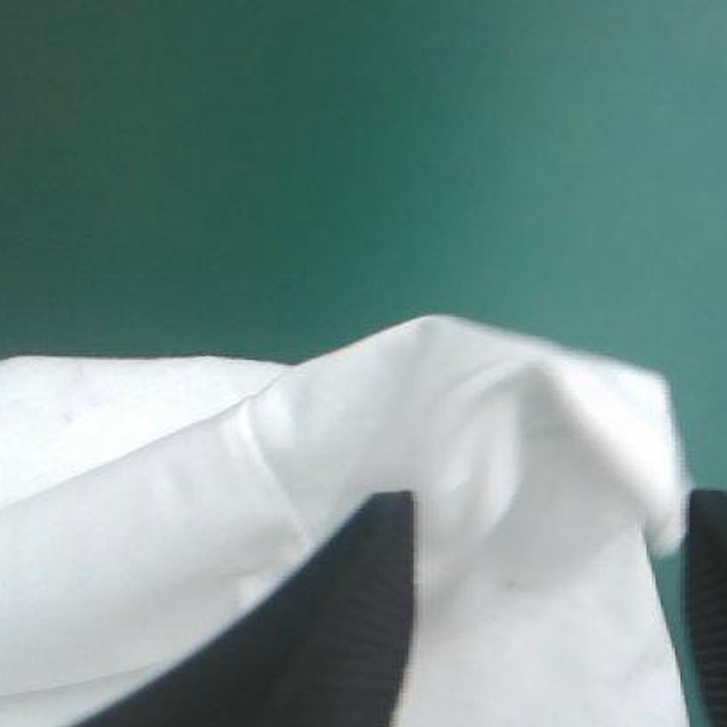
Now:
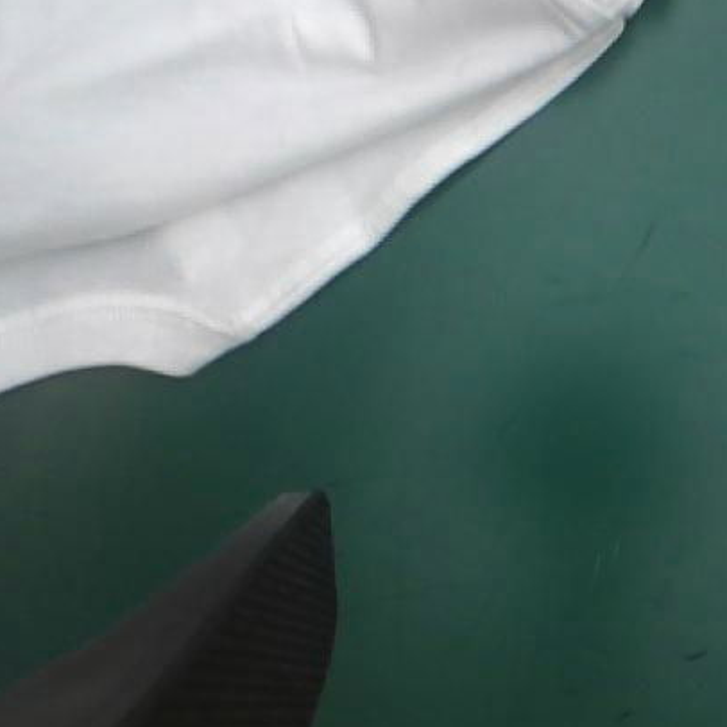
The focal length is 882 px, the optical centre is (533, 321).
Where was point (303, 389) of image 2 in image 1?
out of view
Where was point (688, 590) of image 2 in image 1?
out of view
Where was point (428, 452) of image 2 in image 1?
out of view
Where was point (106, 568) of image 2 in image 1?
out of view
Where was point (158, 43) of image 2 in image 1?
out of view
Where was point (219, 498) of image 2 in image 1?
out of view
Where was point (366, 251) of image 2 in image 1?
out of view
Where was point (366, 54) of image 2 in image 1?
out of view
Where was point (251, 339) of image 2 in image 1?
out of view
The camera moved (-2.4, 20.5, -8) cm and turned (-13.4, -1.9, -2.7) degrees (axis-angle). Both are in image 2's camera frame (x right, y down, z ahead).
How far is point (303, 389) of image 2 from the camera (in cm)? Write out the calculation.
Same point in image 1: out of view, so can't triangulate
Depth ~ 31.6 cm
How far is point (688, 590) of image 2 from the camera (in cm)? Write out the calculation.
Same point in image 1: out of view, so can't triangulate
Depth ~ 30.8 cm
